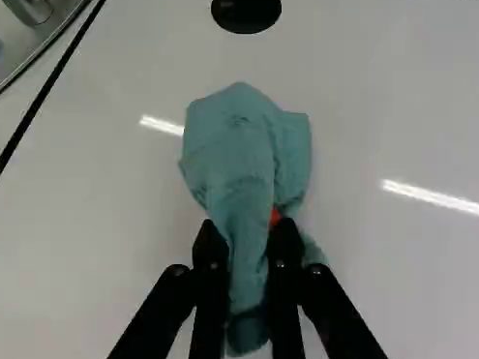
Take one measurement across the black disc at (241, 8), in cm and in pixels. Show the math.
Physical span: about 8.5 cm
Edges: (211, 8), (281, 8)
Span in the image = 281 - 211 = 70 px
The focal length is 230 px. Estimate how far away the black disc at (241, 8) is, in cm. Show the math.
Distance = focal length * physical span / span in the image = 230 * 8.5 / 70 = 27.9 cm
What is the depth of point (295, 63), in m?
0.252
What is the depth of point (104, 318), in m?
0.174
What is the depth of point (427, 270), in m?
0.183
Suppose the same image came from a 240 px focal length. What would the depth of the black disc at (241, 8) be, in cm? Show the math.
Distance = focal length * physical span / span in the image = 240 * 8.5 / 70 = 29.1 cm
